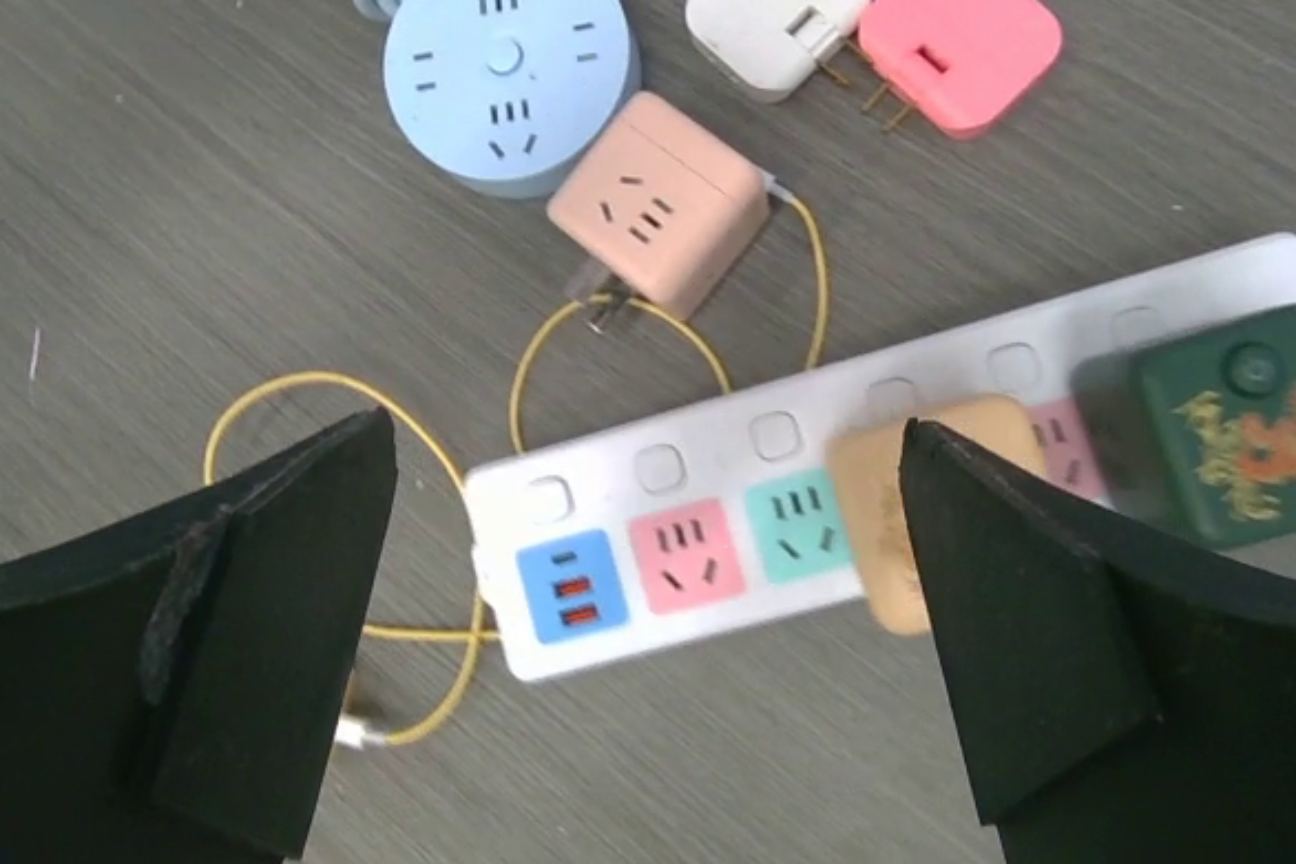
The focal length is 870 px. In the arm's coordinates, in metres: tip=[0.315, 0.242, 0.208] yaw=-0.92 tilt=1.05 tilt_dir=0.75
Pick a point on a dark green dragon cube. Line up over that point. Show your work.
Dark green dragon cube: pixel (1248, 401)
Going straight down, the gripper lands at: (729, 462)
Offset right in the picture ≈ 0.141 m
Offset up in the picture ≈ 0.015 m
Picture right, in the arm's axes = (cos(yaw), sin(yaw)) = (cos(-0.92), sin(-0.92)) = (0.606, -0.796)
Picture up, in the arm's axes = (-sin(yaw), cos(yaw)) = (0.796, 0.606)
Move = offset right × picture right + offset up × picture up = 0.141 × (0.606, -0.796) + 0.015 × (0.796, 0.606) = (0.097, -0.103) m
New position = tip + move = (0.315, 0.242) + (0.097, -0.103) = (0.412, 0.139) m
Length of the move = √(0.097² + (-0.103)²) = 0.141 m
Lined up to begin with (within 0.02 m)? 0.141 ≥ 0.02, so no
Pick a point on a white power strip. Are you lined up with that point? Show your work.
White power strip: pixel (684, 524)
Going straight down, the gripper lands at: (729, 462)
Offset right in the picture ≈ -0.016 m
Offset up in the picture ≈ -0.021 m
Picture right, in the arm's axes = (cos(yaw), sin(yaw)) = (cos(-0.92), sin(-0.92)) = (0.606, -0.796)
Picture up, in the arm's axes = (-sin(yaw), cos(yaw)) = (0.796, 0.606)
Move = offset right × picture right + offset up × picture up = -0.016 × (0.606, -0.796) + (-0.021) × (0.796, 0.606) = (-0.026, 0.000) m
New position = tip + move = (0.315, 0.242) + (-0.026, 0.000) = (0.289, 0.242) m
Length of the move = √((-0.026)² + 0.000²) = 0.026 m
Lined up (within 0.02 m)? 0.026 ≥ 0.02, so no
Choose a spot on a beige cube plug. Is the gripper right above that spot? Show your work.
Beige cube plug: pixel (664, 202)
Going straight down, the gripper lands at: (729, 462)
Offset right in the picture ≈ -0.019 m
Offset up in the picture ≈ 0.086 m
Picture right, in the arm's axes = (cos(yaw), sin(yaw)) = (cos(-0.92), sin(-0.92)) = (0.606, -0.796)
Picture up, in the arm's axes = (-sin(yaw), cos(yaw)) = (0.796, 0.606)
Move = offset right × picture right + offset up × picture up = -0.019 × (0.606, -0.796) + 0.086 × (0.796, 0.606) = (0.057, 0.067) m
New position = tip + move = (0.315, 0.242) + (0.057, 0.067) = (0.372, 0.309) m
Length of the move = √(0.057² + 0.067²) = 0.088 m
Lined up (within 0.02 m)? 0.088 ≥ 0.02, so no
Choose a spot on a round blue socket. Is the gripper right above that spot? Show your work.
Round blue socket: pixel (511, 49)
Going straight down, the gripper lands at: (729, 462)
Offset right in the picture ≈ -0.083 m
Offset up in the picture ≈ 0.159 m
Picture right, in the arm's axes = (cos(yaw), sin(yaw)) = (cos(-0.92), sin(-0.92)) = (0.606, -0.796)
Picture up, in the arm's axes = (-sin(yaw), cos(yaw)) = (0.796, 0.606)
Move = offset right × picture right + offset up × picture up = -0.083 × (0.606, -0.796) + 0.159 × (0.796, 0.606) = (0.076, 0.162) m
New position = tip + move = (0.315, 0.242) + (0.076, 0.162) = (0.391, 0.404) m
Length of the move = √(0.076² + 0.162²) = 0.179 m
Lined up (within 0.02 m)? 0.179 ≥ 0.02, so no
